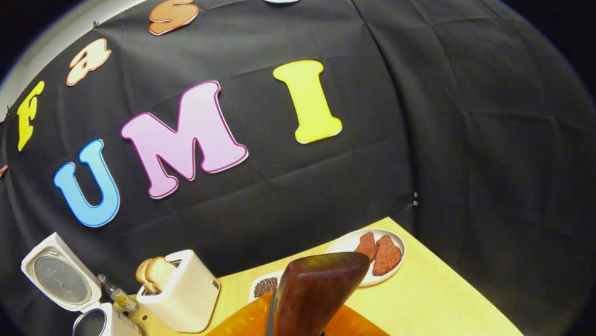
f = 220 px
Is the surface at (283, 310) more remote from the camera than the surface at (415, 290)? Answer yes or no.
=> No
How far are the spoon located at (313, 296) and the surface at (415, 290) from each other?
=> 0.417 m
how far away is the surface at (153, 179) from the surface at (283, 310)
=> 0.694 m
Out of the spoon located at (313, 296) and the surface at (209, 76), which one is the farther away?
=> The surface at (209, 76)
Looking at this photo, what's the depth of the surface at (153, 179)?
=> 0.586 m
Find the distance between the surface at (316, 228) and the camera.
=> 0.741 m
